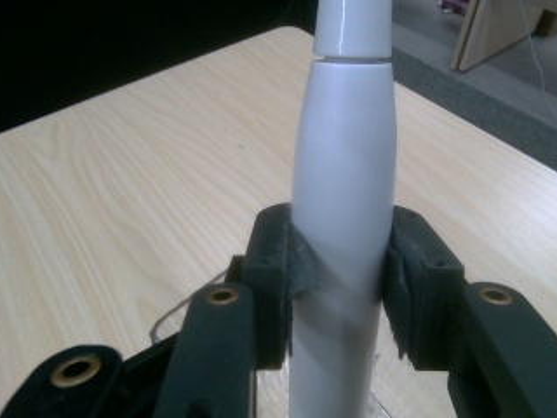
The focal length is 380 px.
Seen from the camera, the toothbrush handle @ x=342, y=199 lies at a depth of 8.2 cm.
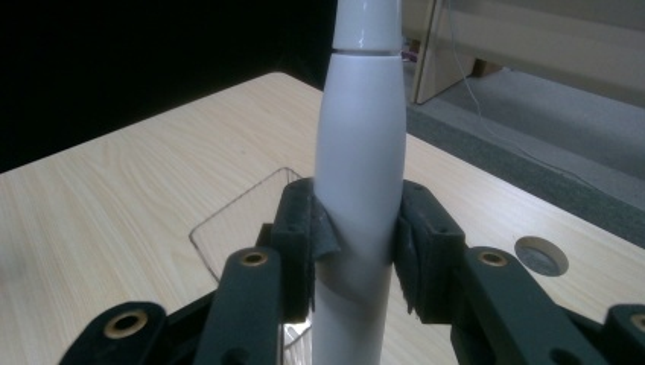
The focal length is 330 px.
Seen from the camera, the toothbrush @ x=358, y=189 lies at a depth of 8.5 cm.
